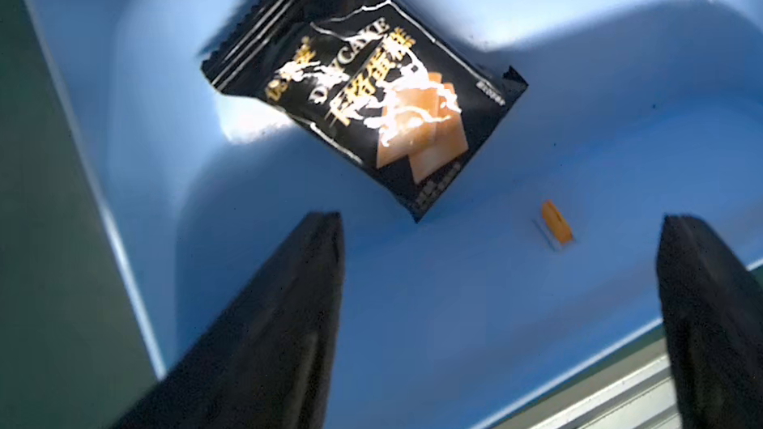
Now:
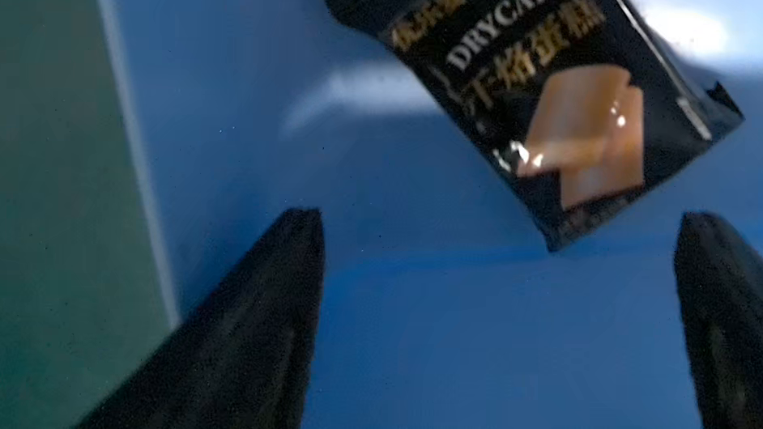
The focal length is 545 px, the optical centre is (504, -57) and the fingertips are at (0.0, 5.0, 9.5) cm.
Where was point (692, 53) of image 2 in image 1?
[483, 49]
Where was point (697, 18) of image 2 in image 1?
[482, 24]
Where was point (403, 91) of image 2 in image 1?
[278, 131]
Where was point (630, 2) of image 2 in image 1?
[430, 28]
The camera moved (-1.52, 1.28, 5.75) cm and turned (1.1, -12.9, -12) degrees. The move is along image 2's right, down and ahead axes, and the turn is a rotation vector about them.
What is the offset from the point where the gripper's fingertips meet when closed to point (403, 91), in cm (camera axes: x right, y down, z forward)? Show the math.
In image 1: (278, 131)
Lens distortion: small, but non-square pixels can throw off triangulation
Depth ≈ 15.3 cm
Right of the camera ≈ -2.8 cm
Down from the camera ≈ 3.9 cm
Offset = (right, down, depth) - fingertips = (-2.8, 3.9, 15.3) - (0.0, 5.0, 9.5) = (-2.8, -1.1, 5.8) cm
Would closing now pinch that exact spot? no
